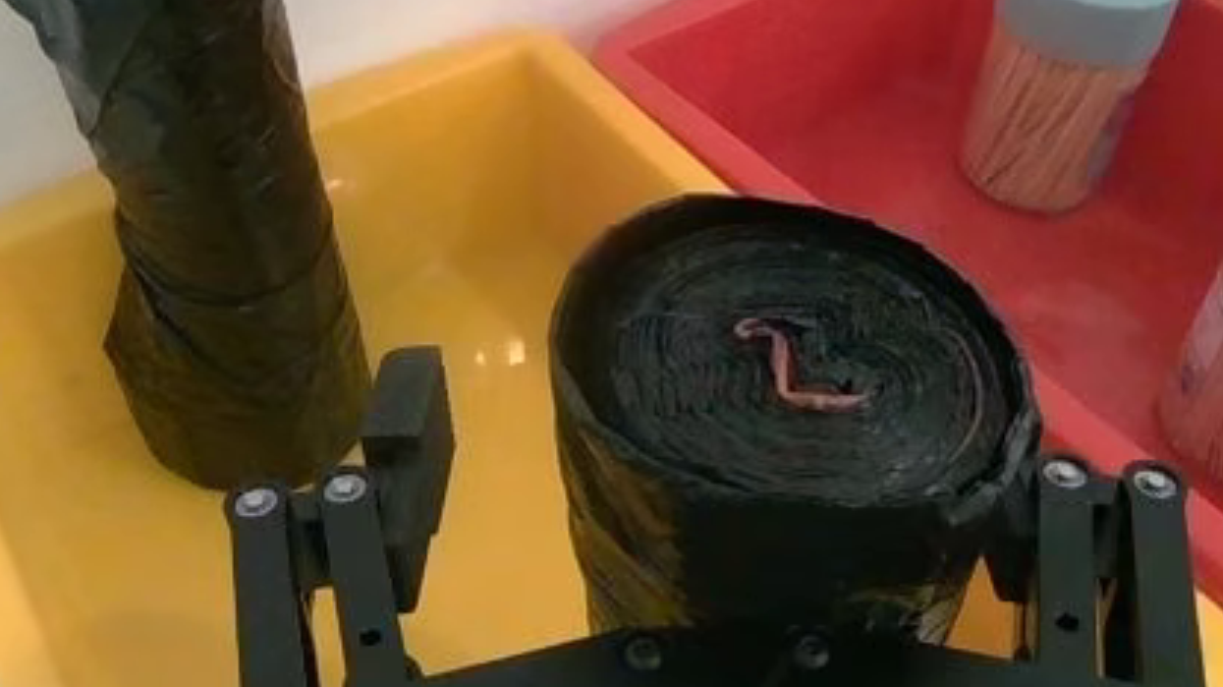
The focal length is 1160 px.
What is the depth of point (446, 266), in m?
0.346
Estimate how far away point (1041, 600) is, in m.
0.138
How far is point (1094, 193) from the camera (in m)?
0.385
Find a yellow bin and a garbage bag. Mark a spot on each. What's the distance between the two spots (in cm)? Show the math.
Yellow bin: at (475, 160), depth ≈ 33.2 cm
Garbage bag: at (797, 405), depth ≈ 11.9 cm
Gap in the image plane ≈ 8.1 cm
Depth gap = 33.2 − 11.9 = 21.3 cm
Straight-line distance = √(gap in the image plane² + depth gap²) = √(8.1² + 21.3²) = 22.8 cm
